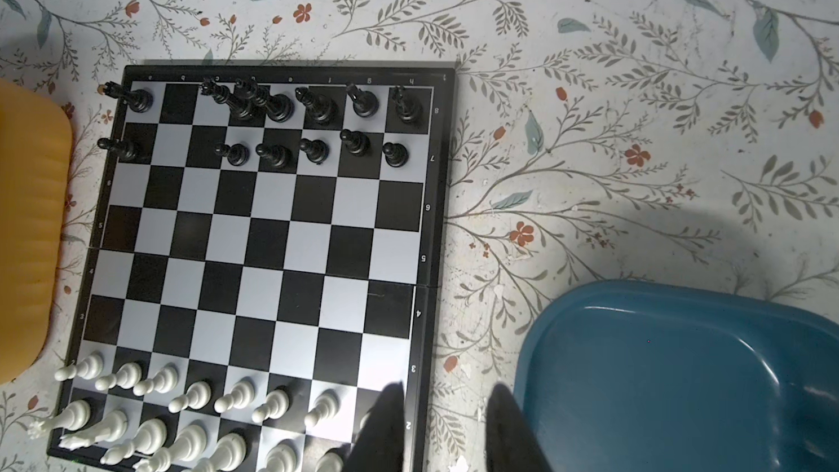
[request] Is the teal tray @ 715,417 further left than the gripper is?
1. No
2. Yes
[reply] 1. No
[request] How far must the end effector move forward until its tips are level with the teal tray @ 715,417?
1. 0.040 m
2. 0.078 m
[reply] 2. 0.078 m
